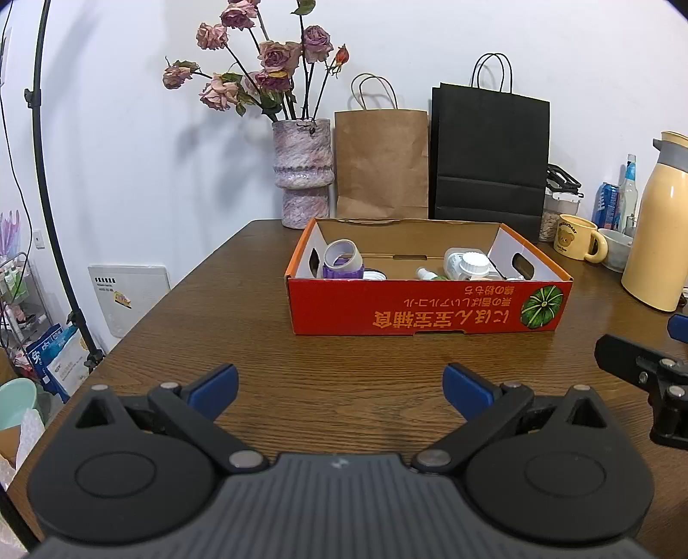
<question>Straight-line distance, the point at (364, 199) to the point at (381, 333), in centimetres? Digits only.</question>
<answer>44.3</answer>
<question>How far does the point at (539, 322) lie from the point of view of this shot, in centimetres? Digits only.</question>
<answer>34.1</answer>
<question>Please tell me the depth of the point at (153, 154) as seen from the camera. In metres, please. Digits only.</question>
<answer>0.777</answer>
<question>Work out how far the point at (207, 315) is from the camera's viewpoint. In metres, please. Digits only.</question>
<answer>0.398</answer>
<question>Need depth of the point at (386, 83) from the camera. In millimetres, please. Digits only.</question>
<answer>642</answer>
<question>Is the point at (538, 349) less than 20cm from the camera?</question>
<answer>Nope.</answer>
